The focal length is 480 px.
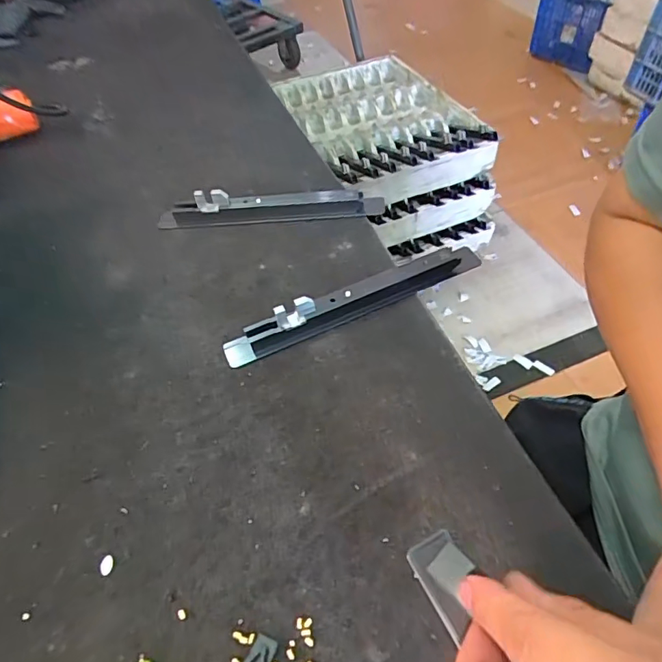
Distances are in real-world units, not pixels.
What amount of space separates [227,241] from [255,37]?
1.773 metres

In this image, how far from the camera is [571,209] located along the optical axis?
1.456m

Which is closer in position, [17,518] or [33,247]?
[17,518]

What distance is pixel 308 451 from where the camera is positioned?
305mm

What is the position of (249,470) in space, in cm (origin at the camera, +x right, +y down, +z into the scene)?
(-5.0, 8.6, 29.9)

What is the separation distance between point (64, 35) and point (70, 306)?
0.543 metres

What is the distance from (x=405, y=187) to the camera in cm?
101.2

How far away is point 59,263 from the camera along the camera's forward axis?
1.421 ft

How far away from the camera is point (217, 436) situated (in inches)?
12.52

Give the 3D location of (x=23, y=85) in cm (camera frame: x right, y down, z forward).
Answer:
(-41.7, -33.3, 65.6)

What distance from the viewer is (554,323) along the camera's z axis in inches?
47.87

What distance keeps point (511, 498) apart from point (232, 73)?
0.643 metres

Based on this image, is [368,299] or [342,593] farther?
[368,299]

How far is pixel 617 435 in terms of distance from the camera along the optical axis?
395 mm

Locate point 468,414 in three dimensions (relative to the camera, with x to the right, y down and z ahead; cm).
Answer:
(8.8, 5.3, 30.9)

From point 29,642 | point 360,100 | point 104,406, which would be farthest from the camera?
point 360,100

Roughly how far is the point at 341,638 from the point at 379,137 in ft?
3.389

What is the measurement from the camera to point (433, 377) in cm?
33.0

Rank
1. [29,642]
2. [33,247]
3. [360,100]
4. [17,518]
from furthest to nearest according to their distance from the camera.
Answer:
[360,100] → [33,247] → [17,518] → [29,642]

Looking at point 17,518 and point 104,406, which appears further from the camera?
point 104,406

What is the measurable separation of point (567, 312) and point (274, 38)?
1480mm

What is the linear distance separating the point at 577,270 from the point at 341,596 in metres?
1.300

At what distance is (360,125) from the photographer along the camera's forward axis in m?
1.147
